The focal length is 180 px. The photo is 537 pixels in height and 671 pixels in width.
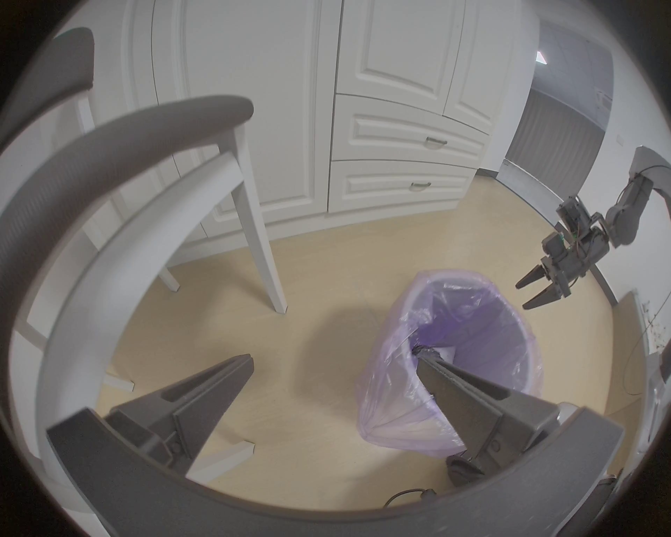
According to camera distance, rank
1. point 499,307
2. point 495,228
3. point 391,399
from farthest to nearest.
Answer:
point 495,228 → point 499,307 → point 391,399

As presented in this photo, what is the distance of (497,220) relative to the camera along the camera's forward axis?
3.027ft

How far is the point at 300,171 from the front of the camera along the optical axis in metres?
0.463

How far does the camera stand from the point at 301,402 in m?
0.322

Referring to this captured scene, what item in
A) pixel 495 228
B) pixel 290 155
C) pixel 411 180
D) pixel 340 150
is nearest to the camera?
pixel 290 155

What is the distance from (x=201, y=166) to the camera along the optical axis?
120 millimetres

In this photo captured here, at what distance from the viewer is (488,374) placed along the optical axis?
0.217 meters

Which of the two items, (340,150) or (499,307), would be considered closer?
(499,307)

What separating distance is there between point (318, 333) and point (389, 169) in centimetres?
56.4

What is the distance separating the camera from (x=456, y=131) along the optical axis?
0.503m

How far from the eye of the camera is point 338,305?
0.482m

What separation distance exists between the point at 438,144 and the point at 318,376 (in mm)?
829

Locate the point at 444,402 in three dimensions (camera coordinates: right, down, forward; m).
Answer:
(0.047, 0.057, 0.059)

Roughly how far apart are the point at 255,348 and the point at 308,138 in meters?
0.535

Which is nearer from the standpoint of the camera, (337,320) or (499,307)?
(499,307)

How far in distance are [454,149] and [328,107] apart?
55.5 centimetres

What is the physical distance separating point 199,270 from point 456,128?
1058mm

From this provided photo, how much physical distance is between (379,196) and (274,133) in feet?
1.369

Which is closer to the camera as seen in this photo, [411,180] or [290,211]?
[290,211]

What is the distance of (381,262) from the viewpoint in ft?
1.952

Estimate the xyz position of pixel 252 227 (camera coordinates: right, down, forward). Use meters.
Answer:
(-0.117, -0.059, 0.242)

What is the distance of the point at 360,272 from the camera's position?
0.562 metres

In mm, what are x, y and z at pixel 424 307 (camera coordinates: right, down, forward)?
(128, 54, 241)
